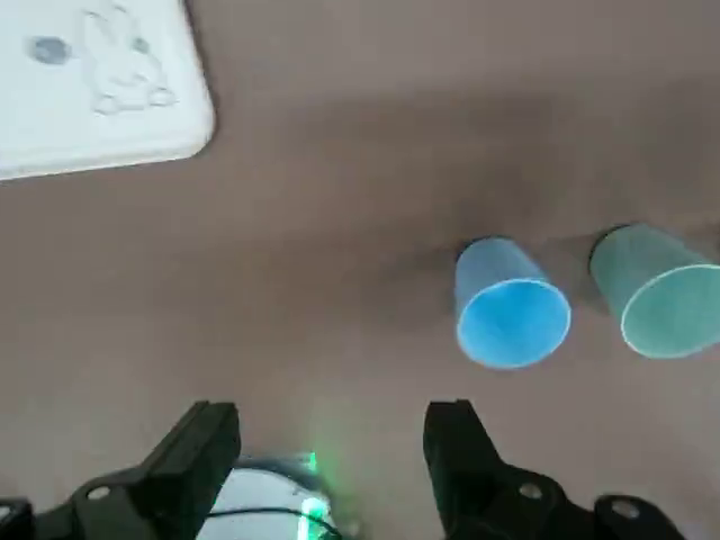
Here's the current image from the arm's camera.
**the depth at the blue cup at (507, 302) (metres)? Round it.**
About 0.37 m.

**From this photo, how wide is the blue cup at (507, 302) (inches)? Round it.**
About 3 in.

